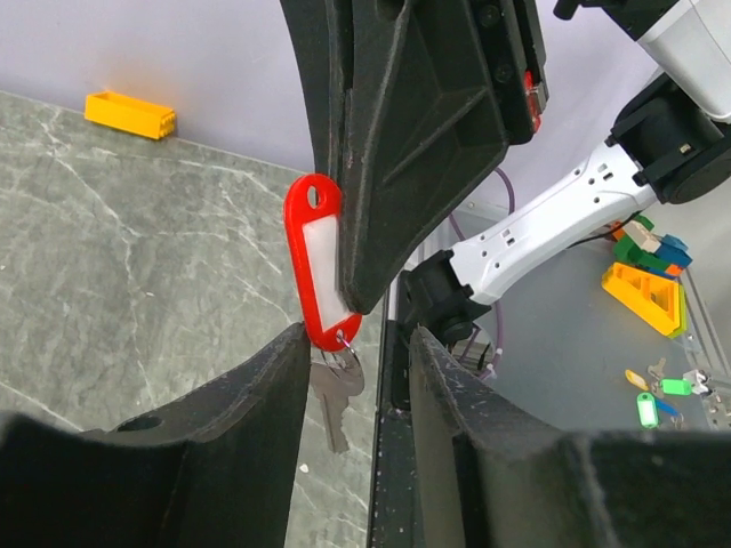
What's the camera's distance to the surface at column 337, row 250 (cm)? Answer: 13.6 centimeters.
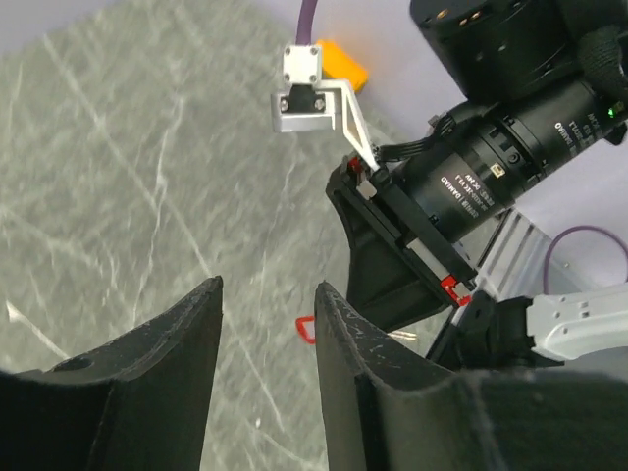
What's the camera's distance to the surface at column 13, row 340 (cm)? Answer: 42.5 centimeters.
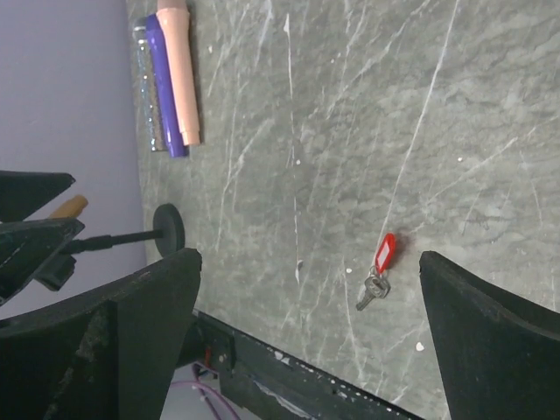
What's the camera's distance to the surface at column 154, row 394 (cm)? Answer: 11.4 centimeters.
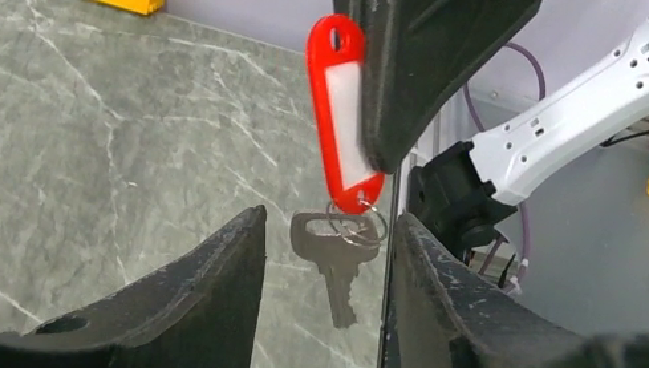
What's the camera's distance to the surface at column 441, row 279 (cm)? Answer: 9.6 centimeters.
